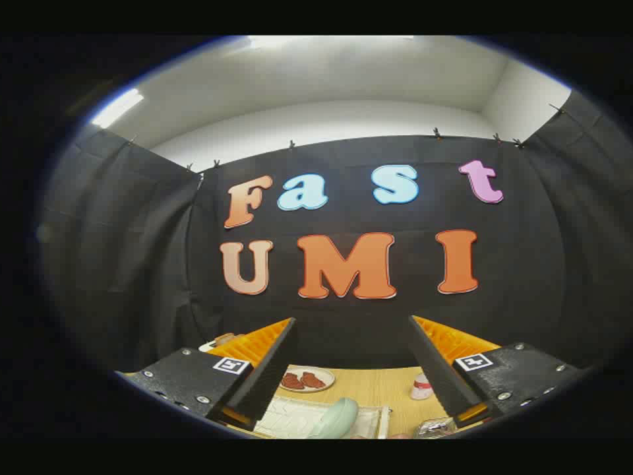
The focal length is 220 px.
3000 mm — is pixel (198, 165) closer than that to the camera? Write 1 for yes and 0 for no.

1

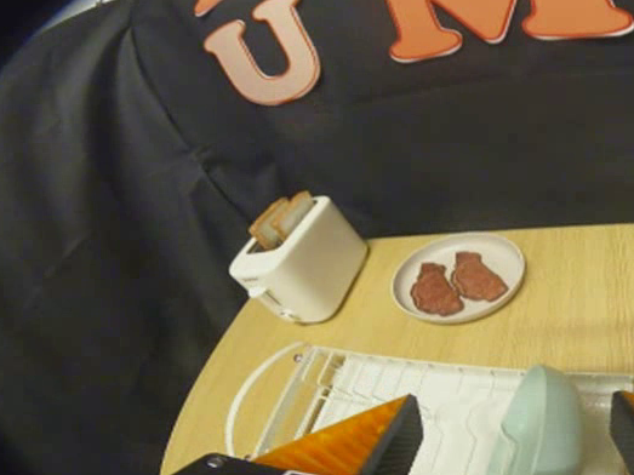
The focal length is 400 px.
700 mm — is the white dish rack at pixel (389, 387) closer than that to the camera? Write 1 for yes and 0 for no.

1

